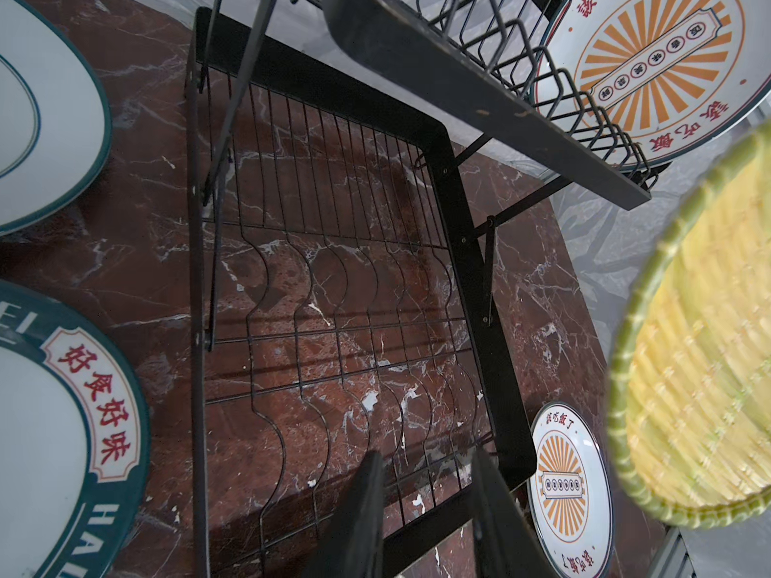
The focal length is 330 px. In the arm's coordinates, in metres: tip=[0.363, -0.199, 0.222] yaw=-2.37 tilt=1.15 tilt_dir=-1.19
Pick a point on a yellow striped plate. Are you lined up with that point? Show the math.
Yellow striped plate: pixel (728, 347)
Spot straight below the gripper: (243, 482)
Error right in the image ≈ 0.117 m
Error up in the image ≈ 0.045 m
Image right, in the arm's axes = (cos(yaw), sin(yaw)) = (cos(-2.37), sin(-2.37)) = (-0.717, -0.697)
Image up, in the arm's axes = (-sin(yaw), cos(yaw)) = (0.697, -0.717)
Move = error right × image right + error up × image up = 0.117 × (-0.717, -0.697) + 0.045 × (0.697, -0.717) = (-0.053, -0.114) m
Goal = tip + move = (0.363, -0.199) + (-0.053, -0.114) = (0.310, -0.313) m
Length of the move = √((-0.053)² + (-0.114)²) = 0.126 m
Lined up (within 0.02 m)? 0.126 ≥ 0.02, so no
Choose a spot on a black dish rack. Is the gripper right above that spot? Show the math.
Black dish rack: pixel (479, 274)
Spot straight below the gripper: (243, 482)
Error right in the image ≈ 0.192 m
Error up in the image ≈ 0.206 m
Image right, in the arm's axes = (cos(yaw), sin(yaw)) = (cos(-2.37), sin(-2.37)) = (-0.717, -0.697)
Image up, in the arm's axes = (-sin(yaw), cos(yaw)) = (0.697, -0.717)
Move = error right × image right + error up × image up = 0.192 × (-0.717, -0.697) + 0.206 × (0.697, -0.717) = (0.006, -0.282) m
Goal = tip + move = (0.363, -0.199) + (0.006, -0.282) = (0.369, -0.481) m
Length of the move = √(0.006² + (-0.282)²) = 0.282 m
Lined up (within 0.02 m)? 0.282 ≥ 0.02, so no
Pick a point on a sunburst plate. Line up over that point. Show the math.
Sunburst plate: pixel (676, 66)
Spot straight below the gripper: (243, 482)
Error right in the image ≈ 0.158 m
Error up in the image ≈ 0.250 m
Image right, in the arm's axes = (cos(yaw), sin(yaw)) = (cos(-2.37), sin(-2.37)) = (-0.717, -0.697)
Image up, in the arm's axes = (-sin(yaw), cos(yaw)) = (0.697, -0.717)
Move = error right × image right + error up × image up = 0.158 × (-0.717, -0.697) + 0.250 × (0.697, -0.717) = (0.061, -0.289) m
Goal = tip + move = (0.363, -0.199) + (0.061, -0.289) = (0.424, -0.488) m
Length of the move = √(0.061² + (-0.289)²) = 0.295 m
Lined up before the move (within 0.02 m)? 0.295 ≥ 0.02, so no
